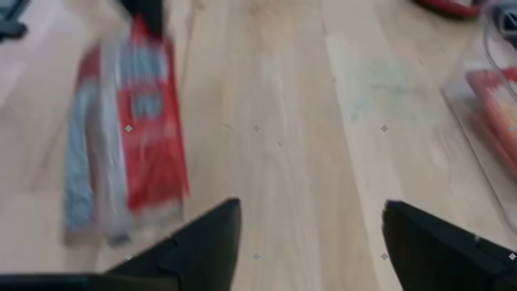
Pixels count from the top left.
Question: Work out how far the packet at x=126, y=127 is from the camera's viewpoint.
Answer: In camera coordinates, the packet at x=126, y=127 has a depth of 0.190 metres.

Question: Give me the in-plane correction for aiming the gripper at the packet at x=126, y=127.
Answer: To point right at the packet at x=126, y=127, I need to shift 0.106 metres left and 0.007 metres up.

